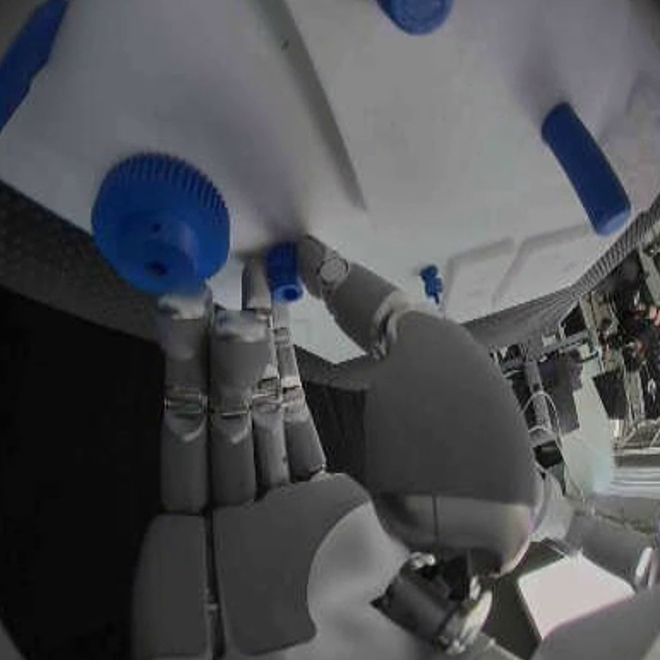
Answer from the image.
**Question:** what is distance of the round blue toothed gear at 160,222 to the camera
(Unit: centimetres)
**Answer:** 6.5

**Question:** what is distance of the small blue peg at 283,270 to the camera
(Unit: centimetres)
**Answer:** 11.3

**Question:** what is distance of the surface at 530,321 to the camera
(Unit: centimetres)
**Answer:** 37.4

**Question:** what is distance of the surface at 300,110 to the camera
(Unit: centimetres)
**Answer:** 6.2

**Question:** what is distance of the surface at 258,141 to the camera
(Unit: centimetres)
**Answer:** 6.9

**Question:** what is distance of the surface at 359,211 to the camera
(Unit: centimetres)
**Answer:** 10.6

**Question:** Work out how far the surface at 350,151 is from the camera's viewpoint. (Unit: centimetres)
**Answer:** 6.8

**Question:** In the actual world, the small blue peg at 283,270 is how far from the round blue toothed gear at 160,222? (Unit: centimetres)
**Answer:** 6.0

